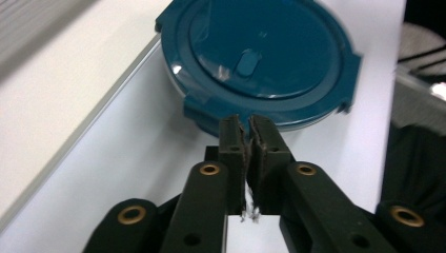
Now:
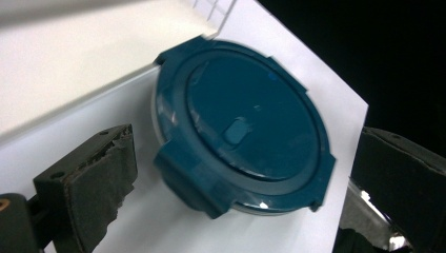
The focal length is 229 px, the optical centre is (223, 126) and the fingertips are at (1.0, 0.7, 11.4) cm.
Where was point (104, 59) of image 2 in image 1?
[118, 45]
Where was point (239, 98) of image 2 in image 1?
[242, 32]
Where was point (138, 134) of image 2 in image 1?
[170, 101]
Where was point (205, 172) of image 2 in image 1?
[229, 108]
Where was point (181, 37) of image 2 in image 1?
out of view
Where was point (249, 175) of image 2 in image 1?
[270, 98]
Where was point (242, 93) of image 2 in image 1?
[244, 26]
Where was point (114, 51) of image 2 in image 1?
[123, 34]
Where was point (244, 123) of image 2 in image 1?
[253, 53]
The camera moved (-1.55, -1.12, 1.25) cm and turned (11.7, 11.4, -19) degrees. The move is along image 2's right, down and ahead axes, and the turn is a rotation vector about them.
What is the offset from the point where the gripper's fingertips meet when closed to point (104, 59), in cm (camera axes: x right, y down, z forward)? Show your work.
Match in image 1: (118, 45)
Lens distortion: small
Without the rotation = (118, 45) rotated by (-11.7, -11.4, 19) degrees = (94, 51)
Disparity in x = 94 - 104 = -10 px
Pixels from centre = 94 - 223 = -129 px
Depth = (focal length * move right - pixels from centre * move ahead) / disparity = (229 * (-1.55) - (-129) * 1.25) / (-10) = (-354.95 - (-161.25)) / (-10) = -193.7 / (-10) = 19.4 cm
Right of the camera = (x - centre x) * depth / focal length = (104 - 223) * 19.4 / 229 = -10.1 cm
Down from the camera = (y - centre y) * depth / focal length = (59 - 126) * 19.4 / 229 = -5.7 cm
Offset = (right, down, depth) - fingertips = (-10.1, -5.7, 19.4) - (1.0, 0.7, 11.4) = (-11.1, -6.4, 8.0) cm
Would the fingertips close on that exact spot? no
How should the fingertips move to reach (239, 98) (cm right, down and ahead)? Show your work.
Match in image 1: (242, 32)
Lens distortion: small
Without the rotation = (242, 32) rotated by (-11.7, -11.4, 19) degrees = (218, 86)
Disparity in x = 218 - 239 = -21 px
Pixels from centre = 218 - 223 = -5 px
Depth = (focal length * move right - pixels from centre * move ahead) / disparity = (229 * (-1.55) - (-5) * 1.25) / (-21) = (-354.95 - (-6.25)) / (-21) = -348.7 / (-21) = 16.6 cm
Right of the camera = (x - centre x) * depth / focal length = (239 - 223) * 16.6 / 229 = 1.2 cm
Down from the camera = (y - centre y) * depth / focal length = (98 - 126) * 16.6 / 229 = -2.0 cm
Offset = (right, down, depth) - fingertips = (1.2, -2.0, 16.6) - (1.0, 0.7, 11.4) = (0.2, -2.7, 5.2) cm
Would the fingertips close on that exact spot? no
